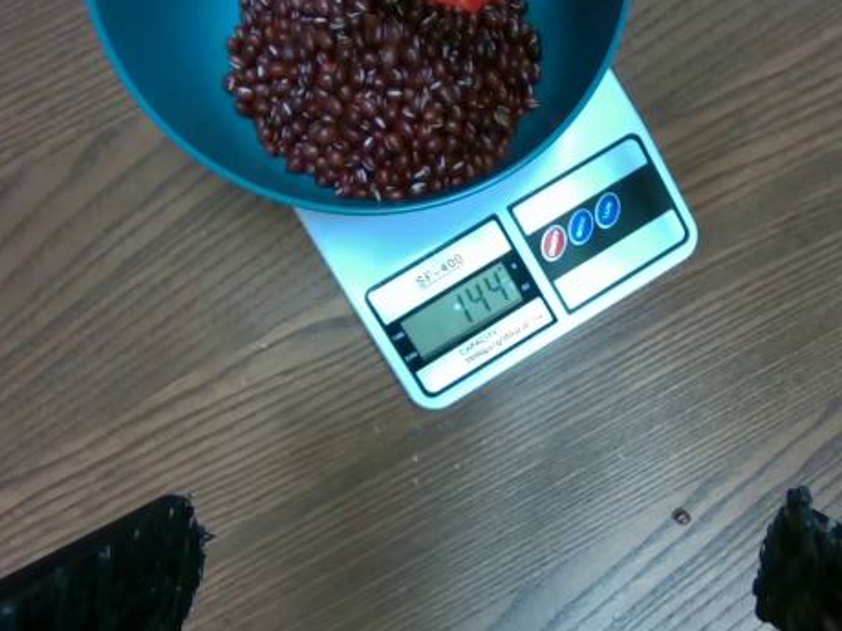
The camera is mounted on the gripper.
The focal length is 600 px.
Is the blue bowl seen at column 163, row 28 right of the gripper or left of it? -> left
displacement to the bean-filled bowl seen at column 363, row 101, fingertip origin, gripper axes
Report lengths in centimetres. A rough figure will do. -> left by 5 cm, then up by 5 cm, then forward by 16 cm
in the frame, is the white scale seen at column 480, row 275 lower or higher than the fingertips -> higher
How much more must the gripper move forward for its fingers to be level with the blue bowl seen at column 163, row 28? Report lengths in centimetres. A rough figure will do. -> 16 cm
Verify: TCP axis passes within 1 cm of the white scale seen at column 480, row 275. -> nope
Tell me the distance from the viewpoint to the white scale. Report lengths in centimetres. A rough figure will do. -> 26 cm
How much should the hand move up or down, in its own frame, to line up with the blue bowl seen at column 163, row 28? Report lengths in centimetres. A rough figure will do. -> up by 7 cm
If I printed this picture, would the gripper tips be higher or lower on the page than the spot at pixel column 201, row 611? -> higher
